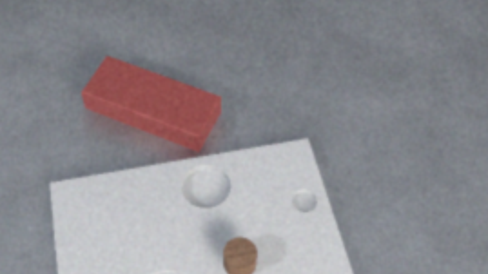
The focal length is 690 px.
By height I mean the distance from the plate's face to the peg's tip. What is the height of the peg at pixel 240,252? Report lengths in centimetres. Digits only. 2
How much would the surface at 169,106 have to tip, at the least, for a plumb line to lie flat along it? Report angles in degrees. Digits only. 90
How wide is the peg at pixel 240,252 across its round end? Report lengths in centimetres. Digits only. 2
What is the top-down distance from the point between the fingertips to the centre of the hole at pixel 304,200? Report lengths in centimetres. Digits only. 21
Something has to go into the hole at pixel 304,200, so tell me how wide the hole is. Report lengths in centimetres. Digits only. 2
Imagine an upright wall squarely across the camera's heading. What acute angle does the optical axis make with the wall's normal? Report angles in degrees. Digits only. 56
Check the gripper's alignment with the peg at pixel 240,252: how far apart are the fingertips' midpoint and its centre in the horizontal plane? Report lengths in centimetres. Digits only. 15
